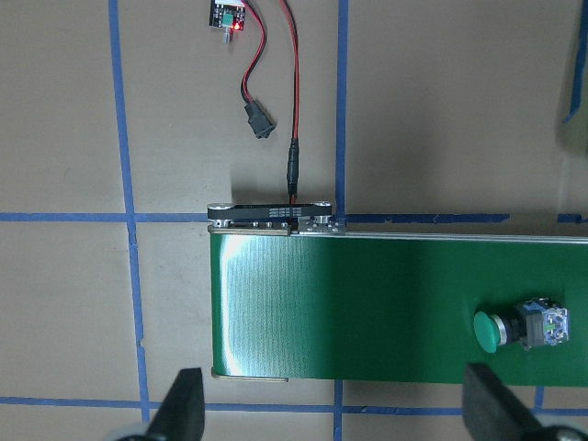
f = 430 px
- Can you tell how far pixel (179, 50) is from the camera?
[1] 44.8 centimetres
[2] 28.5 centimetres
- 1
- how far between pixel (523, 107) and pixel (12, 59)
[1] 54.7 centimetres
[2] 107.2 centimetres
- 1
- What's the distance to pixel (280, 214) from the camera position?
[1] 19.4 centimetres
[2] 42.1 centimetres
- 2
